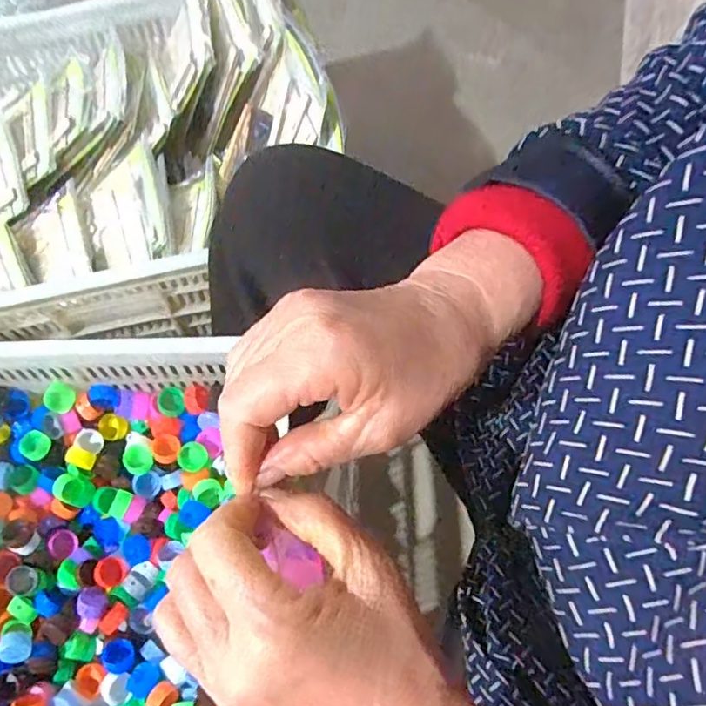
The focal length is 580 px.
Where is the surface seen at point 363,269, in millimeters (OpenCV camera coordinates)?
(6, -65, 483)

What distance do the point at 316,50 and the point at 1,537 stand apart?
62.9 centimetres

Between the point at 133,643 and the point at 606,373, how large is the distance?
56.3cm

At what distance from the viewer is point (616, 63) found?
1.046 m

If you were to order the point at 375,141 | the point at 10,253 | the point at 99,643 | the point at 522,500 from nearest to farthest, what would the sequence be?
1. the point at 522,500
2. the point at 99,643
3. the point at 10,253
4. the point at 375,141

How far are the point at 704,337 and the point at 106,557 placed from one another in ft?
1.992

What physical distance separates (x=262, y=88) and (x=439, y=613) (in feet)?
2.292

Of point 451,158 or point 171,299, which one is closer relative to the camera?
point 171,299

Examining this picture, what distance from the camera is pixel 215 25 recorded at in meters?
0.718

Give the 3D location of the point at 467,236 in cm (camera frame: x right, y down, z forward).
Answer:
(5.0, -5.2, 28.3)

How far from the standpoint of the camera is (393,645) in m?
0.203

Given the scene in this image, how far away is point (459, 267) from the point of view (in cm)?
26.7

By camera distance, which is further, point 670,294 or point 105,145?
point 105,145

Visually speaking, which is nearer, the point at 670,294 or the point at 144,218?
the point at 670,294

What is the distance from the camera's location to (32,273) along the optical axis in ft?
2.396

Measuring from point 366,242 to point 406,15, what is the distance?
103.2 cm

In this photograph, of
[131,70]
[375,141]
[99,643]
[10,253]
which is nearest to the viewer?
[99,643]

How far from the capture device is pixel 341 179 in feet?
1.541

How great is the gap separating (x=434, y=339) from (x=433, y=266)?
5.1 centimetres

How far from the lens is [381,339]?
21.8 cm

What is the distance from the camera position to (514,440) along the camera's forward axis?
386 millimetres

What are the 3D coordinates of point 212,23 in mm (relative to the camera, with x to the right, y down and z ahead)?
(-169, -384, 713)

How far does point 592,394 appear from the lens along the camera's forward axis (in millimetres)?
224
